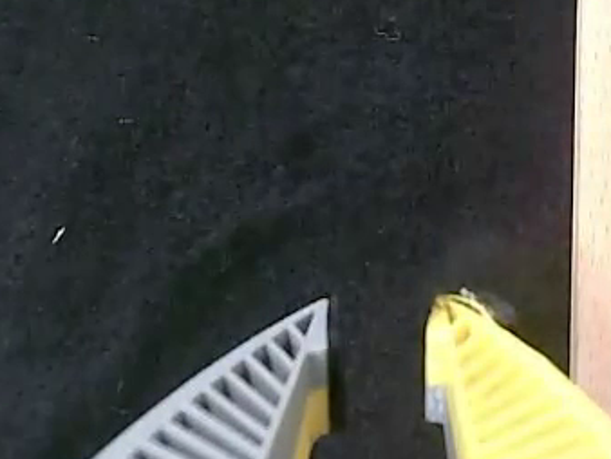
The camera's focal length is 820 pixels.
(1) Am I right that the spot at (11, 20) is closer to the camera than the spot at (505, 123), or not?
Solution: nope
(2) Am I right that the spot at (382, 365) is closer to the camera than the spot at (56, 58), or not?
Solution: yep
(3) depth of the spot at (373, 94)
(in meters) Digits only.
Solution: 0.188
(4) Estimate the distance between the camera and the spot at (147, 257). (in meters) Digits only.
Solution: 0.182
